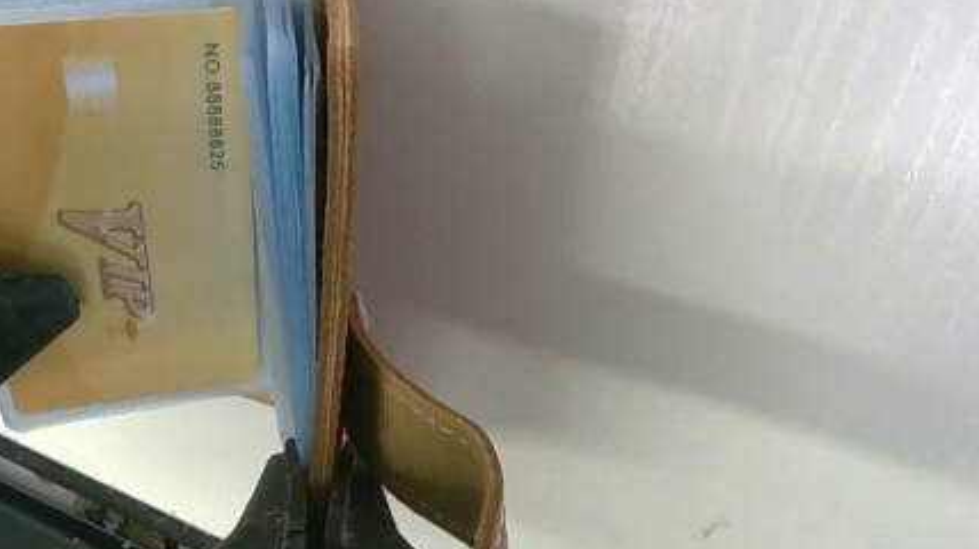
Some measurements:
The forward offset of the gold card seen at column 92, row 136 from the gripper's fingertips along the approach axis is 0.052 meters.
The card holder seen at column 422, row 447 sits 0.036 meters from the gripper's fingertips.
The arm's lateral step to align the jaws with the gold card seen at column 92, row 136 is 0.042 meters to the left.
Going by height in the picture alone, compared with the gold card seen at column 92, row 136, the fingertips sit lower.
